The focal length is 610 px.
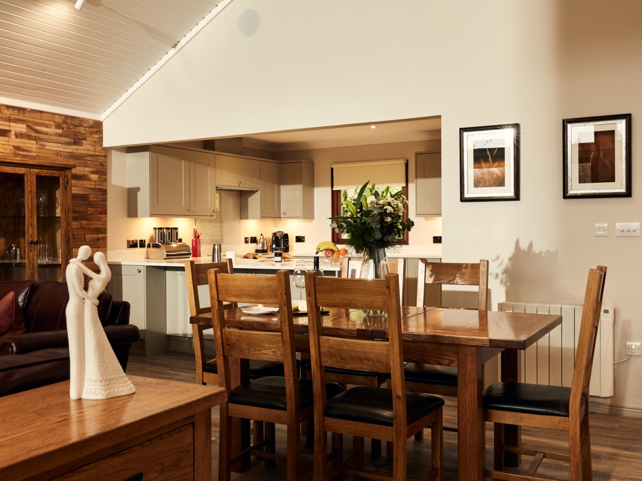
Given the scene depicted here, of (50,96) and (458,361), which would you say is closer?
(458,361)

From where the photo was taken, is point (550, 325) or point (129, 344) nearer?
point (550, 325)

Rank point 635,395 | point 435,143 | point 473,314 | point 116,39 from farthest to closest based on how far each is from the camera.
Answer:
1. point 435,143
2. point 116,39
3. point 635,395
4. point 473,314

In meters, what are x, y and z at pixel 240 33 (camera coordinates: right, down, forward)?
(-0.69, -1.76, 5.15)

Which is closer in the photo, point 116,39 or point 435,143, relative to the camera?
point 116,39

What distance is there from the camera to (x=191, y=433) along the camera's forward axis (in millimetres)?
1444

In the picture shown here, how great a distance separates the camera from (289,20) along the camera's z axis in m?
4.89

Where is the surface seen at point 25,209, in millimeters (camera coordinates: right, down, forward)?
(-2413, -253, 4893)

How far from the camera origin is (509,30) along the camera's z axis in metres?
4.08

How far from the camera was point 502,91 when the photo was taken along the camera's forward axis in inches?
162

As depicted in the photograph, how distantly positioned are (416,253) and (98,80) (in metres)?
3.96

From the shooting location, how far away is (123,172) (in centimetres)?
615

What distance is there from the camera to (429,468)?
301 cm

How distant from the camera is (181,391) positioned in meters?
1.51

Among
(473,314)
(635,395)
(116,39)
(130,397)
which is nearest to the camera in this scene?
(130,397)

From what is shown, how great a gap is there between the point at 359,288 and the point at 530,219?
220cm

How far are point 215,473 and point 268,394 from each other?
0.68 m

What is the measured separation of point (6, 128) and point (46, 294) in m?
2.18

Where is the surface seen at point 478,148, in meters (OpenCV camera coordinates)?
(1.09, -0.63, 4.21)

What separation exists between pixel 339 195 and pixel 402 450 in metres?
6.11

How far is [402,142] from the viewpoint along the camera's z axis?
307 inches

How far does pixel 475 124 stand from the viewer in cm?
421

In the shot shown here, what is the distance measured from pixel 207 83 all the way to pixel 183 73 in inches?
12.4
